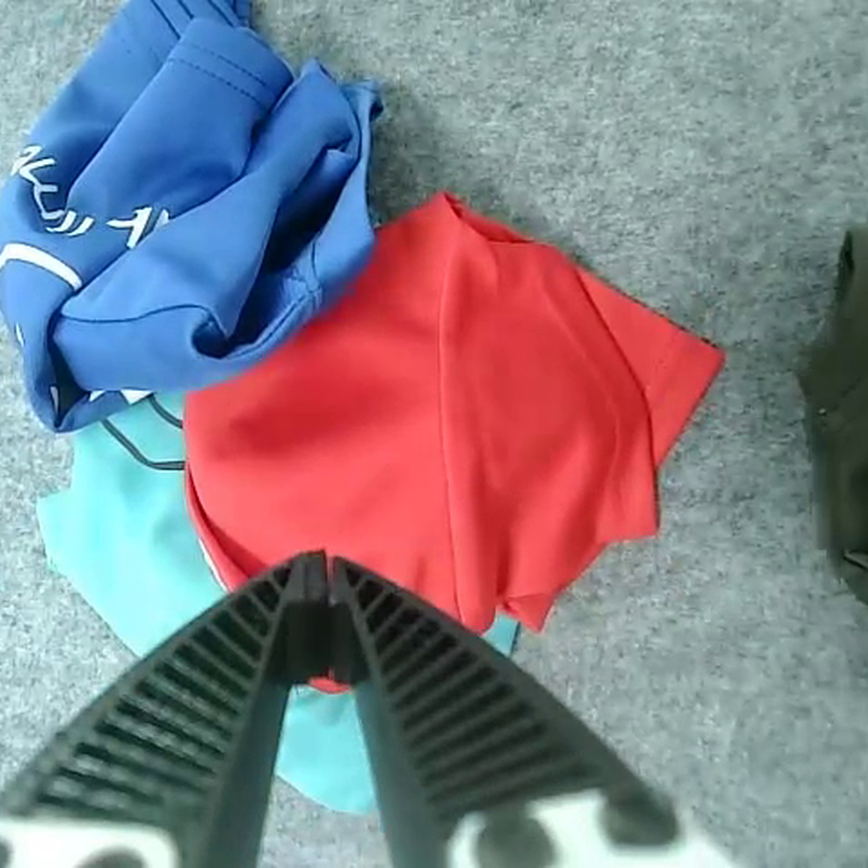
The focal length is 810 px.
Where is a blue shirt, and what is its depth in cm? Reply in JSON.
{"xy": [163, 127], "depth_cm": 26.5}
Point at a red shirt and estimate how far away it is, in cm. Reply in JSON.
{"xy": [463, 429], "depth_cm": 23.2}
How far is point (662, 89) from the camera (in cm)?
28.3
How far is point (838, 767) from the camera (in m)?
0.258
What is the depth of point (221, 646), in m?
0.106
